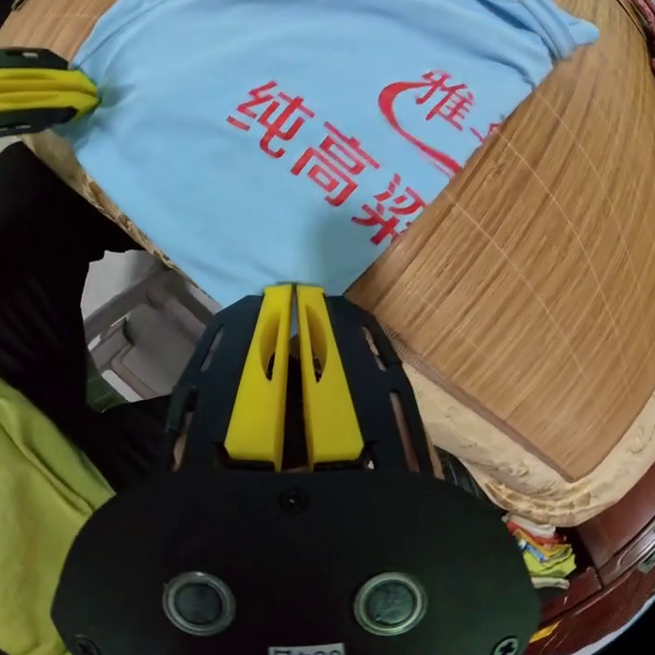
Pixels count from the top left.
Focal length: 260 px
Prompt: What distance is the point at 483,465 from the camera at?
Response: It's 35.7 centimetres away.

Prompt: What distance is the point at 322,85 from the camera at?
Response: It's 13.8 centimetres away.

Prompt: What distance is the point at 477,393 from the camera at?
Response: It's 26.5 centimetres away.

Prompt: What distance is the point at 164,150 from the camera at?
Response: It's 15.2 centimetres away.

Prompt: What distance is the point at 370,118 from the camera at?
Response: It's 14.9 centimetres away.

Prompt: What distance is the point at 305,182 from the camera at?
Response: It's 17.1 centimetres away.

